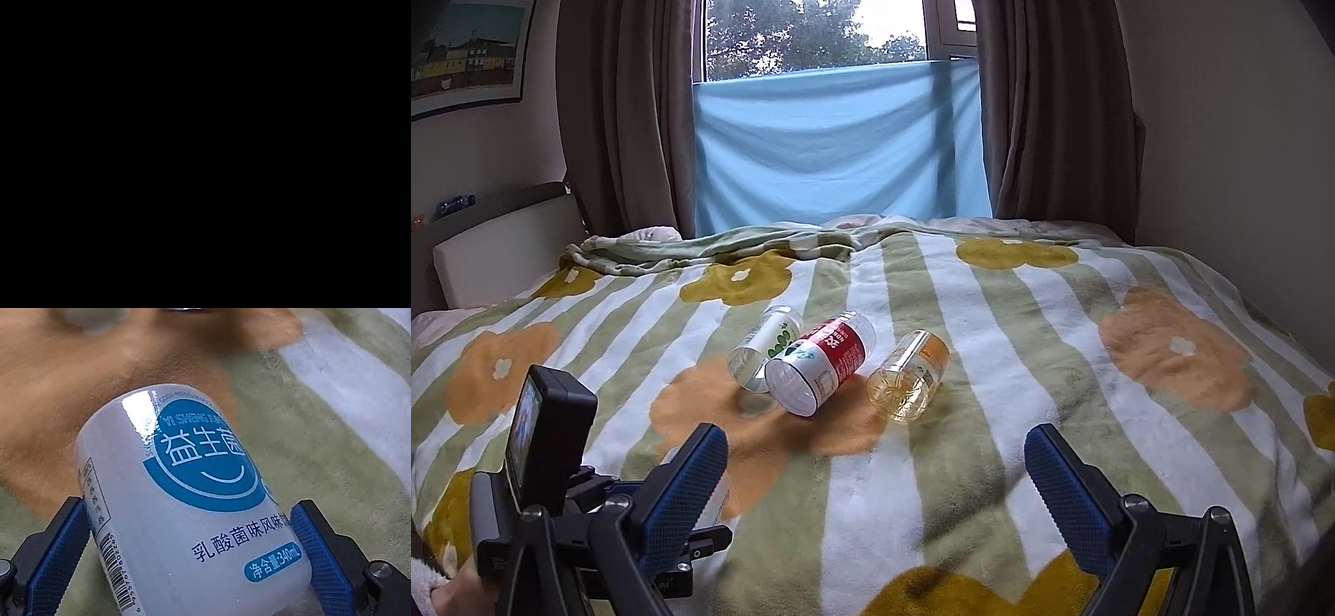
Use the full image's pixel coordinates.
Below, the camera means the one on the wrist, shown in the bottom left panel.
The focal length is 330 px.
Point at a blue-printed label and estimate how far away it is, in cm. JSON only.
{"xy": [193, 518], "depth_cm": 8.0}
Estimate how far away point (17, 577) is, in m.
0.066
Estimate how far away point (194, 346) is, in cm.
20.9
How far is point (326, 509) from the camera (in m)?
0.151
